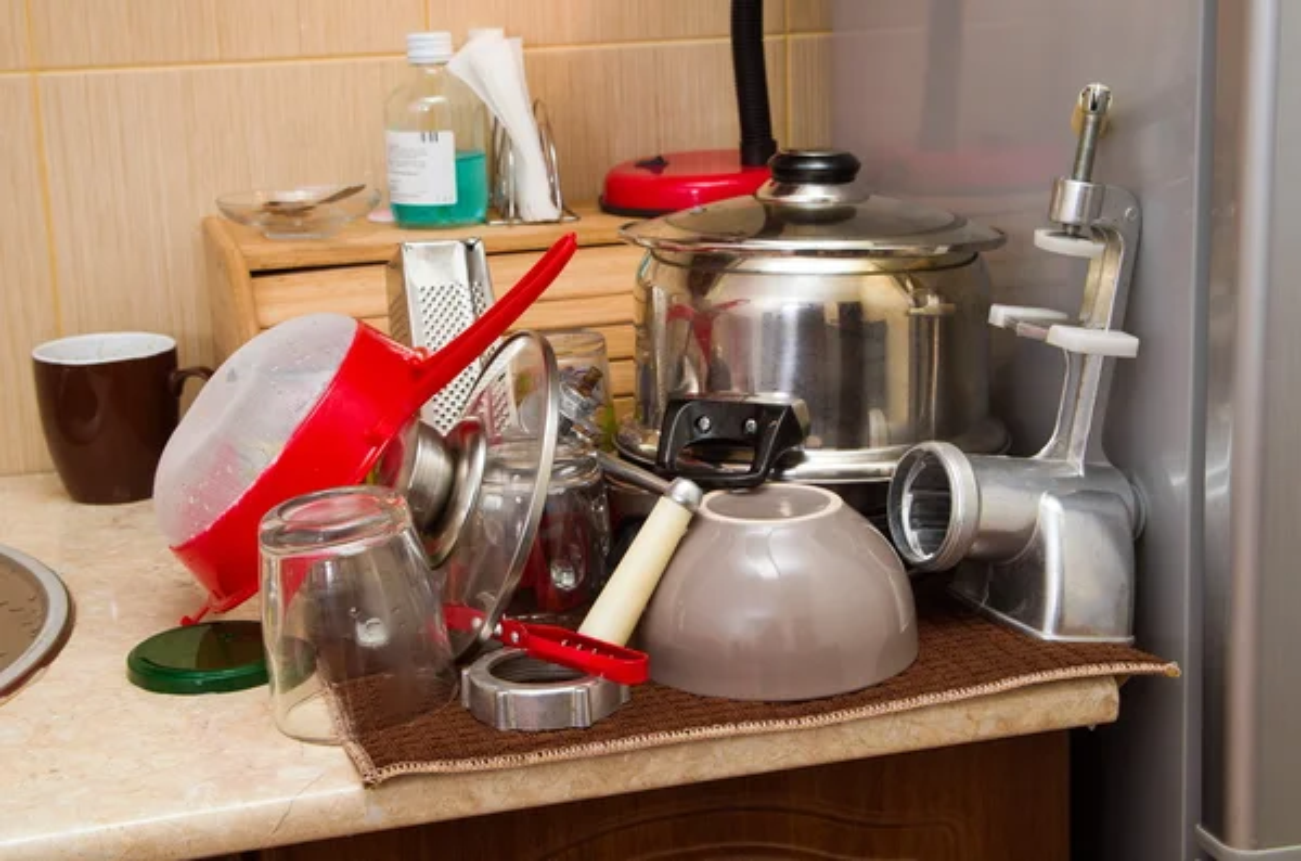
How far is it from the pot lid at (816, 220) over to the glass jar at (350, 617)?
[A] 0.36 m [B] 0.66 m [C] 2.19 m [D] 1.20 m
A
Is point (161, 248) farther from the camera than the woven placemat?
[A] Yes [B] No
A
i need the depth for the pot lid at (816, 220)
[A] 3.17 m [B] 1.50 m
B
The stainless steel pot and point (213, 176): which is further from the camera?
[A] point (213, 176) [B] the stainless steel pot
A
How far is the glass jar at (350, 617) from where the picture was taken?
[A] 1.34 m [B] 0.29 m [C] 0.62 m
A
